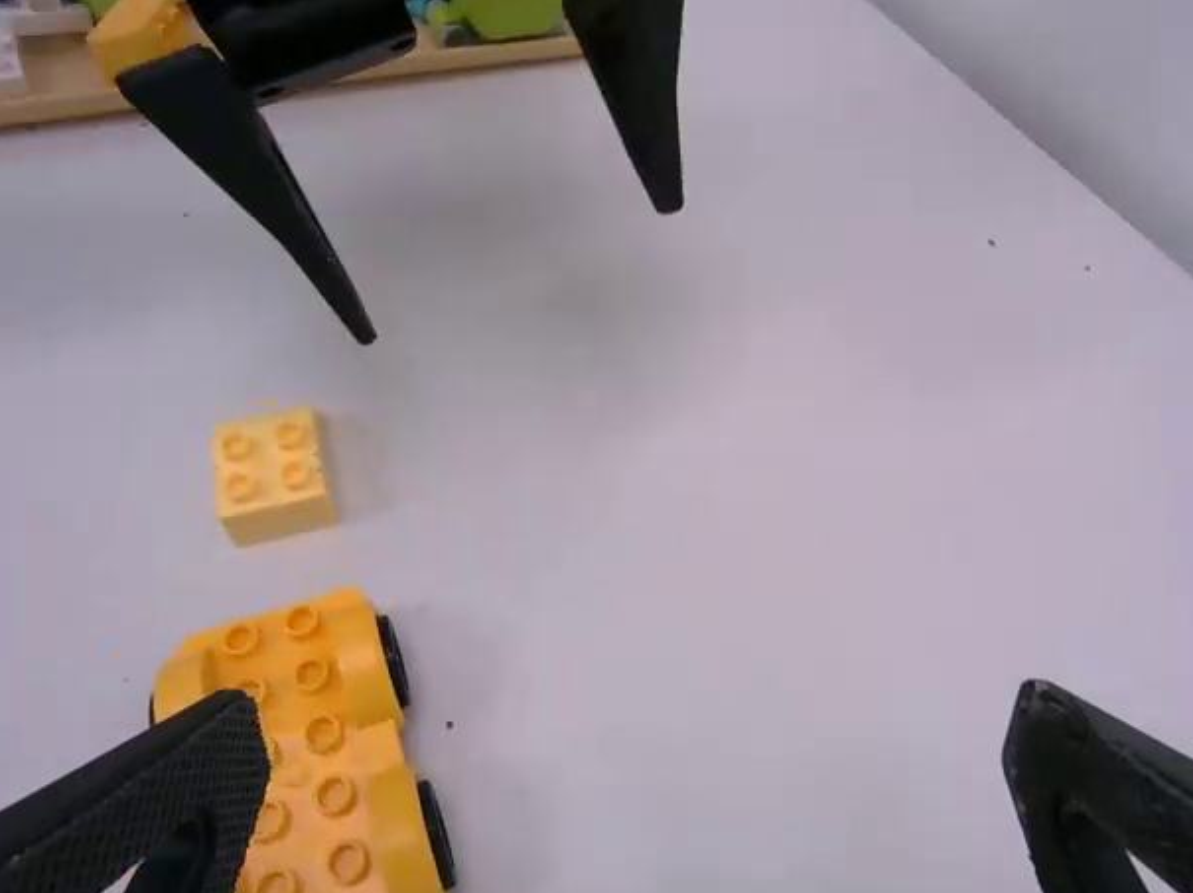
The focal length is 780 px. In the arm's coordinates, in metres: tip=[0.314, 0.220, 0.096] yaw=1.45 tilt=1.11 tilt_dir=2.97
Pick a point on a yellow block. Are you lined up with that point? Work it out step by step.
Yellow block: at (273, 487)
Going straight down, the gripper lands at: (577, 890)
Offset right in the picture ≈ -0.100 m
Offset up in the picture ≈ 0.105 m
Picture right, in the arm's axes = (cos(yaw), sin(yaw)) = (cos(1.45), sin(1.45)) = (0.121, 0.993)
Picture up, in the arm's axes = (-sin(yaw), cos(yaw)) = (-0.993, 0.121)
Move = offset right · picture right + offset up · picture up = -0.100 · (0.121, 0.993) + 0.105 · (-0.993, 0.121) = (-0.116, -0.087) m
New position = tip + move = (0.314, 0.220) + (-0.116, -0.087) = (0.198, 0.133) m
Distance to move = √((-0.116)² + (-0.087)²) = 0.145 m
Lined up (within 0.02 m)? 0.145 ≥ 0.02, so no
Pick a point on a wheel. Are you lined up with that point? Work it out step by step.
Wheel: at (434, 823)
Going straight down, the gripper lands at: (577, 890)
Offset right in the picture ≈ -0.038 m
Offset up in the picture ≈ 0.013 m
Picture right, in the arm's axes = (cos(yaw), sin(yaw)) = (cos(1.45), sin(1.45)) = (0.121, 0.993)
Picture up, in the arm's axes = (-sin(yaw), cos(yaw)) = (-0.993, 0.121)
Move = offset right · picture right + offset up · picture up = -0.038 · (0.121, 0.993) + 0.013 · (-0.993, 0.121) = (-0.018, -0.036) m
New position = tip + move = (0.314, 0.220) + (-0.018, -0.036) = (0.296, 0.184) m
Distance to move = √((-0.018)² + (-0.036)²) = 0.040 m
Lined up (within 0.02 m)? 0.040 ≥ 0.02, so no
